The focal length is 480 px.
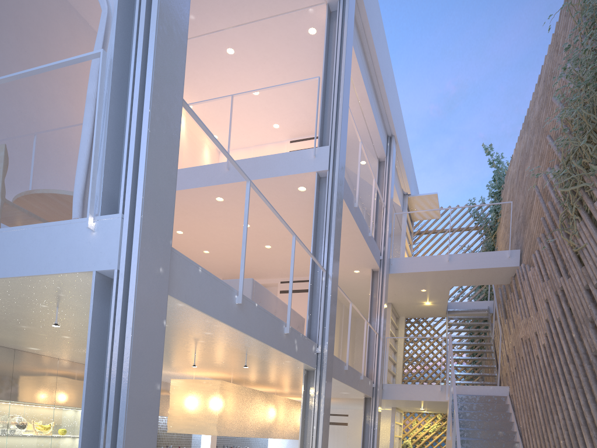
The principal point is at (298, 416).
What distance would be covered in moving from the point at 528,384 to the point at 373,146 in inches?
113

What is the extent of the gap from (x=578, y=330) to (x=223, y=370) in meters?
2.31

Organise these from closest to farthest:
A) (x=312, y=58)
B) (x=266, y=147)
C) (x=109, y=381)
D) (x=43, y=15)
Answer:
(x=109, y=381)
(x=43, y=15)
(x=312, y=58)
(x=266, y=147)

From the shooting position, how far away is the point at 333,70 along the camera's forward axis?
321 cm

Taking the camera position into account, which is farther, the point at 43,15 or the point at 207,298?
the point at 43,15

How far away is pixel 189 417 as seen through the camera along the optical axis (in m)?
3.64

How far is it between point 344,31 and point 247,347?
239 cm

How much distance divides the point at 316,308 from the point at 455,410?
1.25 metres

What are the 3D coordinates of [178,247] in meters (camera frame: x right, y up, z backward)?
(-1.17, 1.66, -4.69)

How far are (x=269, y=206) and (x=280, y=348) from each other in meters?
0.69

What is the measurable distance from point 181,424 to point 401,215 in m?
4.32

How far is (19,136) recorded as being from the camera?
264 cm

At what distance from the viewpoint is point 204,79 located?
13.2 ft

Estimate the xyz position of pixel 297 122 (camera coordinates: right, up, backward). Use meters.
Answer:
(-0.01, 2.77, -4.51)

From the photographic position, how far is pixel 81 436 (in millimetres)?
1390

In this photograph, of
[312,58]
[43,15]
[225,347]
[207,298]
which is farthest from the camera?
[312,58]

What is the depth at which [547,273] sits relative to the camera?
3.52 meters

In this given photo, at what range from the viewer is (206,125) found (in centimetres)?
464

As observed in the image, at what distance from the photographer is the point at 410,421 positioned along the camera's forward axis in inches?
267

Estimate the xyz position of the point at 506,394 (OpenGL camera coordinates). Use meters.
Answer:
(1.99, 0.22, -4.59)

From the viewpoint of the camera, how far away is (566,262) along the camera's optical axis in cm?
295

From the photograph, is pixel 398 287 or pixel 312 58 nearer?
pixel 312 58

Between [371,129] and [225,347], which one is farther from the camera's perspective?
[371,129]
